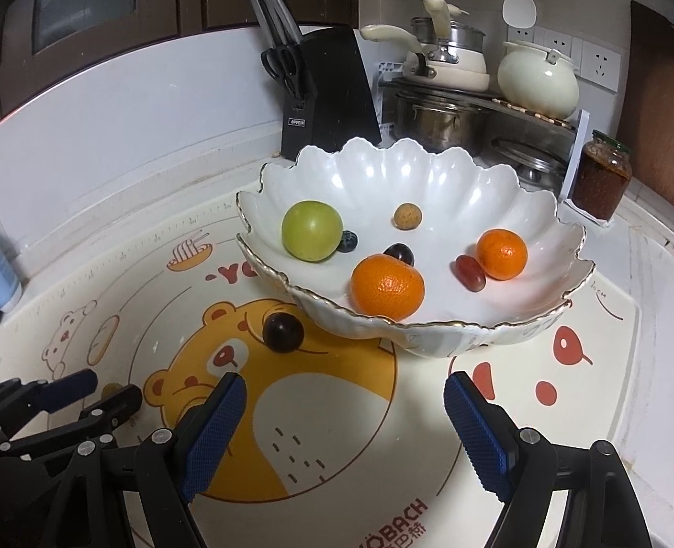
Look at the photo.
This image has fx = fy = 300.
Is the separation between the tan fruit located at (408, 214) and the camera under 50cm? Answer yes or no. yes
If you measured straight from the cream kettle located at (539, 79) to pixel (578, 393) with a ruler, what would you get (centimetres)? About 47.2cm.
what's the gap in depth from the green apple located at (312, 230) to the black knife block located at (325, 94)
Give it in centimetres. I'd say 16.5cm.
Which is farther out, the cream kettle located at (539, 79) or pixel (545, 148)? Pixel (545, 148) is more distant.
What distance is the bowl located at (435, 189) from the camera at (centimetres)? Approximately 31.8cm.
quick q: the plum located at (283, 331) under 30cm from the cam? Answer yes or no. yes
So how far away from us is pixel (578, 393) in this picture (centimetres)? Roughly 14.9cm.
